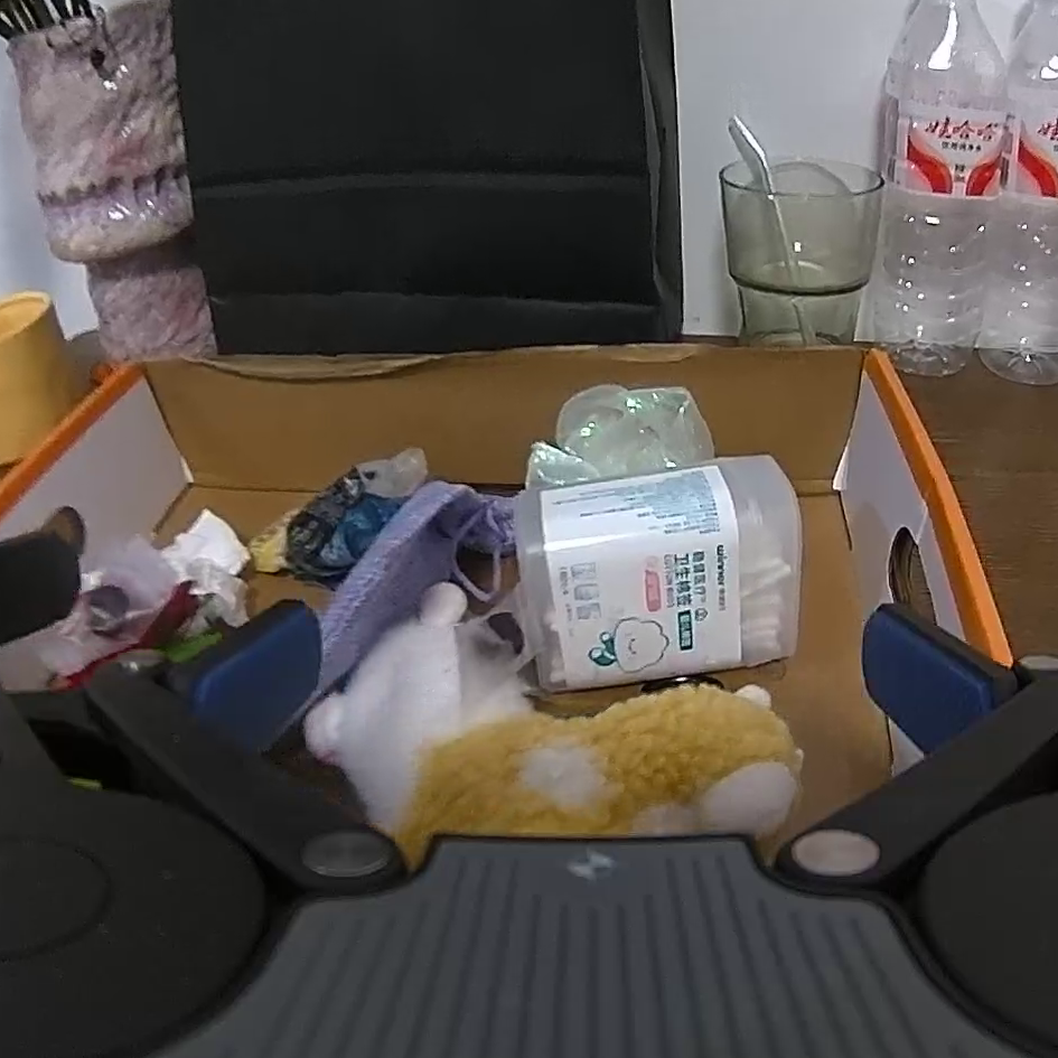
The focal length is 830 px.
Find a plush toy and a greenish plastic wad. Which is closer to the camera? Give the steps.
Plush toy: at (593, 759), depth ≈ 17.6 cm
Greenish plastic wad: at (627, 429), depth ≈ 29.5 cm
Comparison: 17.6 < 29.5
Closer: plush toy
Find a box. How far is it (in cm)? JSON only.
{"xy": [924, 468], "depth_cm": 24.1}
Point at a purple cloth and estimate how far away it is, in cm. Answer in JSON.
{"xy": [414, 558], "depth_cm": 23.3}
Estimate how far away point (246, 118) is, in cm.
37.9
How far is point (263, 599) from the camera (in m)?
0.31
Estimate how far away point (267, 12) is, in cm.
35.2
